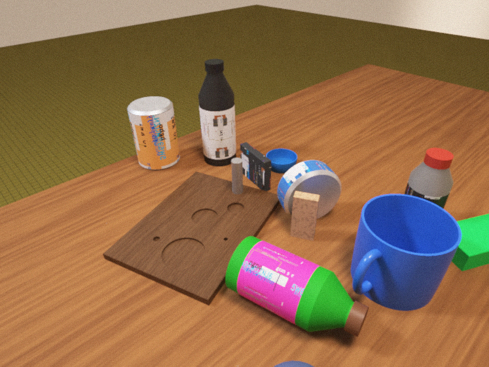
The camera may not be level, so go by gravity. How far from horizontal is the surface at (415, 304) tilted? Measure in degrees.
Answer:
87°.
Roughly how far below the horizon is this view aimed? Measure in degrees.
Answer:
35°.
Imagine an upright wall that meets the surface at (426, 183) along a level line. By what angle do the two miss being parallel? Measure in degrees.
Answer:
27°.
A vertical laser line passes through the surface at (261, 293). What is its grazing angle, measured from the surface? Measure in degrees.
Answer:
14°.
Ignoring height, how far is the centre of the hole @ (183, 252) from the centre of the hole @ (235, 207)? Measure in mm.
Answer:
110 mm.
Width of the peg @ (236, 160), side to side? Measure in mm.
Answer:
17 mm.
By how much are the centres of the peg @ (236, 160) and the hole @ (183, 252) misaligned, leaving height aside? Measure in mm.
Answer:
146 mm.
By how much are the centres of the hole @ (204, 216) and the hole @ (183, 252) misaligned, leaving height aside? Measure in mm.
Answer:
72 mm.
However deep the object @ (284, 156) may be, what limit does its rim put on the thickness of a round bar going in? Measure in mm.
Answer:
51 mm.
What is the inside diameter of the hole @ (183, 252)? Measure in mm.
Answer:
55 mm.
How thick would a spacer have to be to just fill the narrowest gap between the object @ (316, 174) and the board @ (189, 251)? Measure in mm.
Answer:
14 mm.
